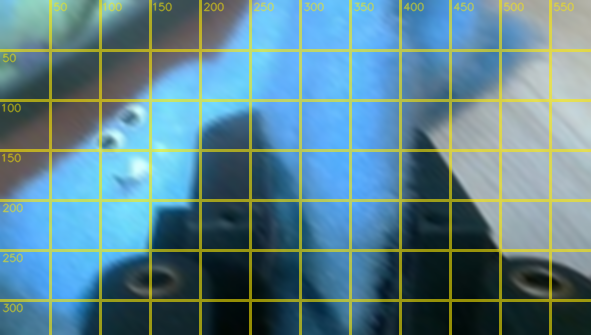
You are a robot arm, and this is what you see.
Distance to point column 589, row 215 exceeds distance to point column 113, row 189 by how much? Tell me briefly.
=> Point column 589, row 215 is farther by 13.5 centimeters.
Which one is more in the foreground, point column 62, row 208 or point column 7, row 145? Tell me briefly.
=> It's point column 62, row 208.
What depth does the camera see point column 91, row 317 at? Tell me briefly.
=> 6.3 centimeters or so.
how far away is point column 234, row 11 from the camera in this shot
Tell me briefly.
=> Maybe 21.1 centimeters.
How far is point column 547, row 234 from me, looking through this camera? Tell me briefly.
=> Roughly 22.8 centimeters from the viewpoint.
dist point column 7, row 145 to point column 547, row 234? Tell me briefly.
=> About 17.0 centimeters apart.
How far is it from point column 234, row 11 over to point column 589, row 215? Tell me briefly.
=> Straight line: 12.9 centimeters.
